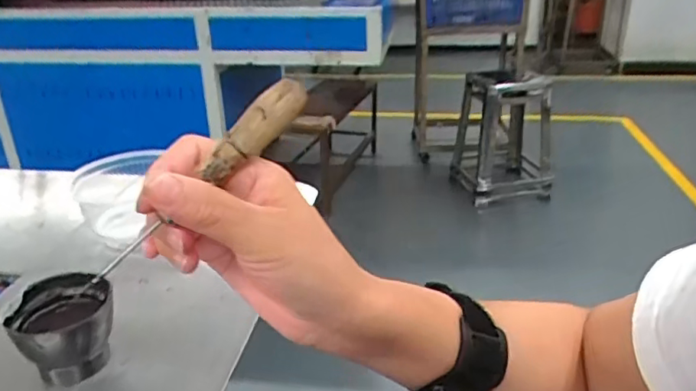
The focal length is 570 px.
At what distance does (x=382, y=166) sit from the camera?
98.11 inches

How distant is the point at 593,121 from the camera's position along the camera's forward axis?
100.42 inches

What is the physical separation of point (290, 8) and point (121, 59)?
602 mm

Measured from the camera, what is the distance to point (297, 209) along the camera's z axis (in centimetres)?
27.5

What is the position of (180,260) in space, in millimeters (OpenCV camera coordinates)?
(-79, 30, 268)

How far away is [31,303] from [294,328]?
19.7cm

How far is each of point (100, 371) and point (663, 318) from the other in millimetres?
335

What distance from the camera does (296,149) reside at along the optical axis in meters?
2.230

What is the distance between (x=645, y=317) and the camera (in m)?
0.302

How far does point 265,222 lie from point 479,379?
0.164 m

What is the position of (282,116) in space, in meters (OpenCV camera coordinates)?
(-0.031, -0.038, 0.273)

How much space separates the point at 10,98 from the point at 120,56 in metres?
0.638

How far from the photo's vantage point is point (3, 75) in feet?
6.468

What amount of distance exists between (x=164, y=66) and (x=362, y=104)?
106.8 centimetres

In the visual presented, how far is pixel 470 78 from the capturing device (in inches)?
84.87

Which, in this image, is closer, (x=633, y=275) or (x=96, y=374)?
(x=96, y=374)

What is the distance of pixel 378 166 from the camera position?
2496mm

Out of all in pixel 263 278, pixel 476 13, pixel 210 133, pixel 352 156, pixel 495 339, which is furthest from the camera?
pixel 352 156

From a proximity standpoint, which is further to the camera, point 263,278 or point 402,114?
point 402,114

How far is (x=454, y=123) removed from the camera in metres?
2.746

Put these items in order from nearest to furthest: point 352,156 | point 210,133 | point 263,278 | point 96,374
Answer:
point 263,278 → point 96,374 → point 210,133 → point 352,156

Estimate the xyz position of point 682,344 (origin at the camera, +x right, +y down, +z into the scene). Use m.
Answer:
(0.160, 0.071, 0.274)

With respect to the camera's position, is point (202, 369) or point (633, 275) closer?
point (202, 369)
